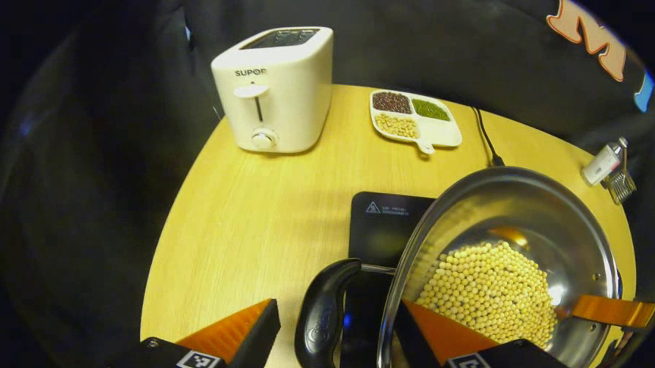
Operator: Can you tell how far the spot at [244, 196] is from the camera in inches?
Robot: About 11.3 in.
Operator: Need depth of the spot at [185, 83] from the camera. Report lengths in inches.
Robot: About 16.2 in.
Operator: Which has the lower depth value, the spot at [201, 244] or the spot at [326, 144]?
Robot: The spot at [201, 244].
